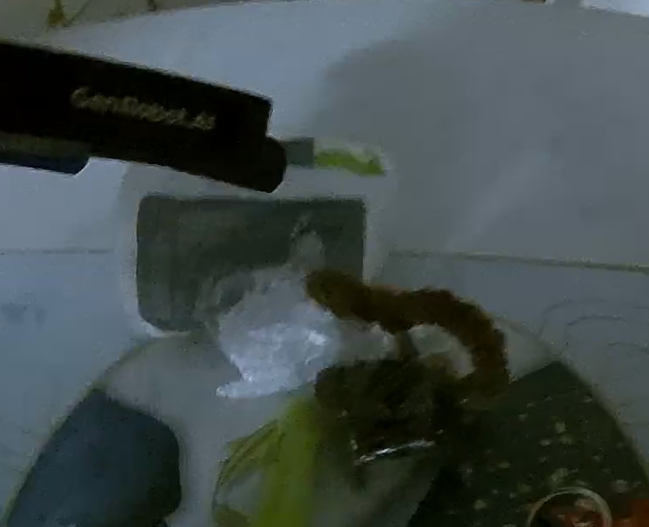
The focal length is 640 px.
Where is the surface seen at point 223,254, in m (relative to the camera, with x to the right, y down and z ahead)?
(-0.040, -0.004, 0.256)

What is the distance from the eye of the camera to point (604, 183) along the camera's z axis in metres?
0.313

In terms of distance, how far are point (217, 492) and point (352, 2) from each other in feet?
1.352

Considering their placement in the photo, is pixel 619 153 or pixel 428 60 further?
pixel 428 60

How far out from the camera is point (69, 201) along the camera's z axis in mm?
365

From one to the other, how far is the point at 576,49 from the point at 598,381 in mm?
274

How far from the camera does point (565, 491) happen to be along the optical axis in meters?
0.200

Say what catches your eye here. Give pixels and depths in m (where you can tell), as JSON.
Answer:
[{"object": "dark card", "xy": [250, 252], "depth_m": 0.255}, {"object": "white table", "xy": [572, 137], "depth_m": 0.342}, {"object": "lime-green stick", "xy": [276, 518], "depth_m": 0.207}, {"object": "dark speckled pouch", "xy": [538, 485], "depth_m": 0.205}, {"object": "brown fuzzy cord", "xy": [443, 319]}]

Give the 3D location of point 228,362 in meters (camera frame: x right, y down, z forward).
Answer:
(-0.039, 0.039, 0.260)

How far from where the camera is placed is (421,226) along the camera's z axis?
1.003 ft

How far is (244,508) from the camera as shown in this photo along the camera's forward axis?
21.5 centimetres

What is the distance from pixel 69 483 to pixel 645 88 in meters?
0.389

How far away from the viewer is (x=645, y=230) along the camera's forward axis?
286 mm

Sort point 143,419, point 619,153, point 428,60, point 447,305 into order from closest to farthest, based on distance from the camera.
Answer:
point 447,305, point 143,419, point 619,153, point 428,60

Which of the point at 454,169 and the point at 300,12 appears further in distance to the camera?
the point at 300,12

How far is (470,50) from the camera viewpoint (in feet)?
1.377

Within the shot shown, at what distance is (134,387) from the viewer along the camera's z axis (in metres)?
0.260

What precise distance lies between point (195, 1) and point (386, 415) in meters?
1.142
